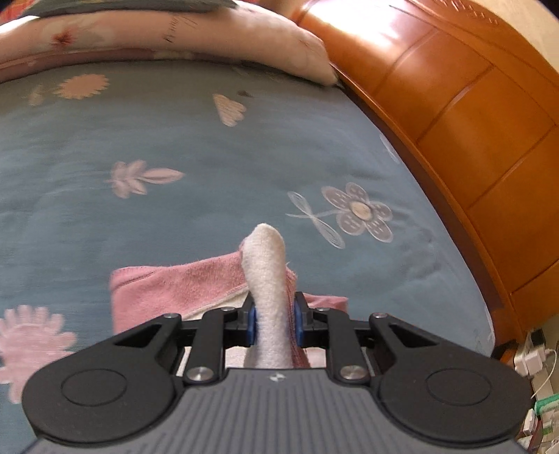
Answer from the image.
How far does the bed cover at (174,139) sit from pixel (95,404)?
It's about 45.7 cm.
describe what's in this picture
A black gripper is over a bed with a floral blue-grey cover, pinching some fabric, with a brown padded or wooden panel at the right and cables in the bottom right corner.
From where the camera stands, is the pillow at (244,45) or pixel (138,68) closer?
Pixel (138,68) is closer to the camera.
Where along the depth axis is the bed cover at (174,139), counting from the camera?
Close to 42.2 cm.
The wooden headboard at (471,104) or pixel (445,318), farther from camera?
It's the wooden headboard at (471,104).
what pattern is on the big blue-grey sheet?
pale pink flowers and leaves
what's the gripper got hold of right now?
It's pinching a bunched-up piece of pink and white fabric.
